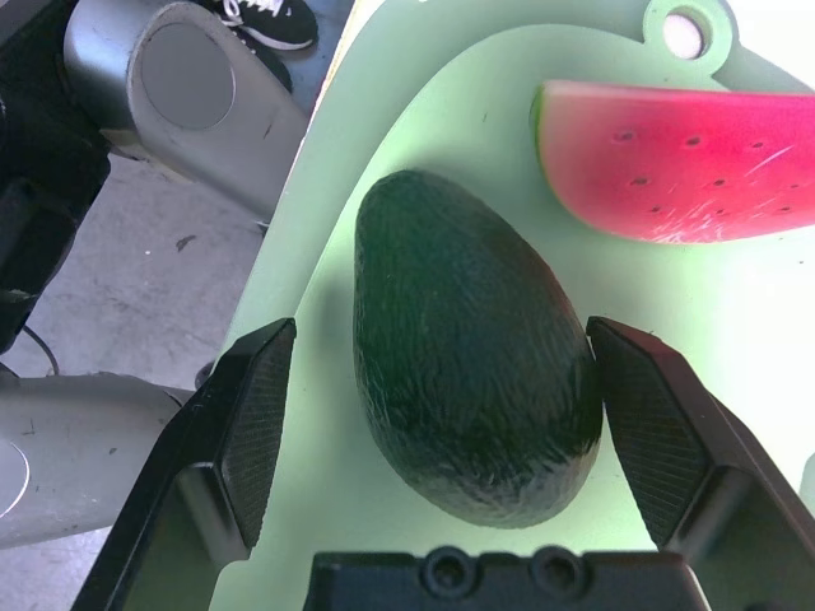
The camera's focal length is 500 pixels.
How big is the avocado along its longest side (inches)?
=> 3.3 inches.
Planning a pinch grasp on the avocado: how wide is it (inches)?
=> 2.1 inches.
